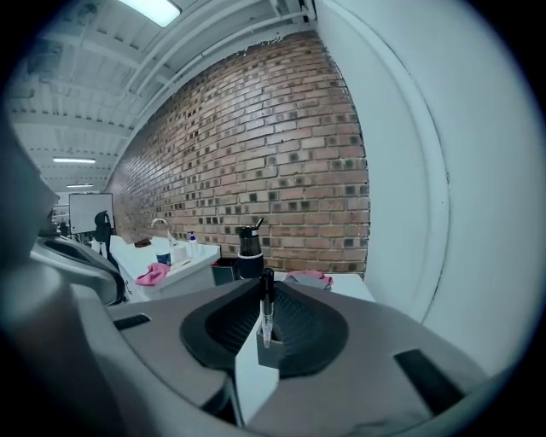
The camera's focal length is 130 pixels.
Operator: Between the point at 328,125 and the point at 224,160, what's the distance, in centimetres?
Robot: 61.4
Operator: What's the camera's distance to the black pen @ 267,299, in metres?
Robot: 0.105
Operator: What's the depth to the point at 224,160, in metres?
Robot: 0.729
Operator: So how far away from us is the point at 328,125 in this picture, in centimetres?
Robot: 52.9
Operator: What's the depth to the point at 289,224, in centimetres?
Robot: 63.8
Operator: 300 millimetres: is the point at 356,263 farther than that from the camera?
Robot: Yep
